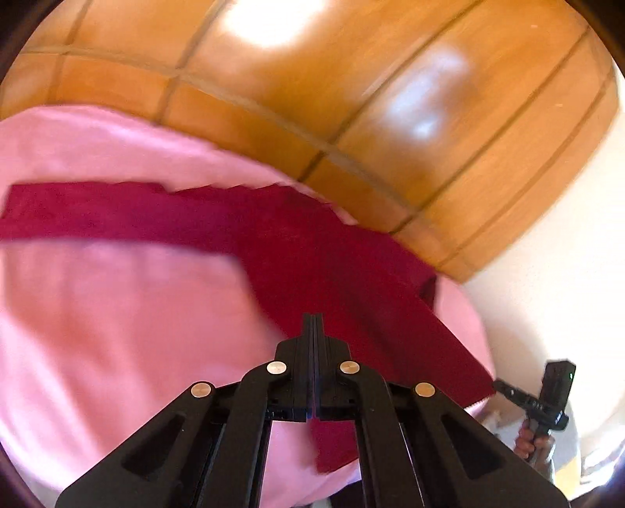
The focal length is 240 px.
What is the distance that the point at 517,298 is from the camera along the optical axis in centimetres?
94.9

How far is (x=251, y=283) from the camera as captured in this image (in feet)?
0.956

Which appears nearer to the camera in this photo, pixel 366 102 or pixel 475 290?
pixel 366 102

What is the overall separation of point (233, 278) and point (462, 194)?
823 millimetres

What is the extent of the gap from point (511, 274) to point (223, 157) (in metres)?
1.432

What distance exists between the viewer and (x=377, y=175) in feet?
2.120

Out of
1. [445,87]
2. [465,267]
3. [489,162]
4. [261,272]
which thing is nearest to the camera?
[261,272]

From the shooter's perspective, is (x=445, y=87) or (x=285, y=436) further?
(x=445, y=87)

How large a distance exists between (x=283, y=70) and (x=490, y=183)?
2.641 feet

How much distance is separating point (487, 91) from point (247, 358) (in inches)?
33.15

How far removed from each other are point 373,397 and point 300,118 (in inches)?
22.28

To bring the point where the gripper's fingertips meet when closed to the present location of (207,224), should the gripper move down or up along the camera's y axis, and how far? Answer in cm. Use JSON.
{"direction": "up", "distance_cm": 7.7}

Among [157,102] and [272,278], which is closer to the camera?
[272,278]

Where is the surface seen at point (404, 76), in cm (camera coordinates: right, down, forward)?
(22.2, -43.7, 43.0)

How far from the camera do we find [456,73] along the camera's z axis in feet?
1.335

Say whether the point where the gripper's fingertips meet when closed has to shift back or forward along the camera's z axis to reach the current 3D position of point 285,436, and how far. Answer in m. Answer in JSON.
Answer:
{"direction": "forward", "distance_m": 0.056}

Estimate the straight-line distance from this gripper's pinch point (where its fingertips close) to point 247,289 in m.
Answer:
0.171

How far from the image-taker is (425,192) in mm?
715

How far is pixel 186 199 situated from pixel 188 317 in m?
0.153

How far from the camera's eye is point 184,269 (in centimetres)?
23.9

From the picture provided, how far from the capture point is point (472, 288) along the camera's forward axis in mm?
1189

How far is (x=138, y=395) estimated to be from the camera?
133 millimetres

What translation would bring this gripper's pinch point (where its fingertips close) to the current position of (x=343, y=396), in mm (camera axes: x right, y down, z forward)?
(10, 11, -61)

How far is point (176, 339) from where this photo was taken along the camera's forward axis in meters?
0.188

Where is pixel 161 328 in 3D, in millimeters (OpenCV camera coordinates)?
(-139, 66, 184)

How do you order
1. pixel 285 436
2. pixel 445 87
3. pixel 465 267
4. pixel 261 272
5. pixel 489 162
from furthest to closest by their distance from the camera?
pixel 465 267 > pixel 489 162 > pixel 445 87 > pixel 261 272 > pixel 285 436

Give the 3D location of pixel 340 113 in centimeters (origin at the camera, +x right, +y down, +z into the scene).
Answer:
(6.5, -34.0, 49.9)
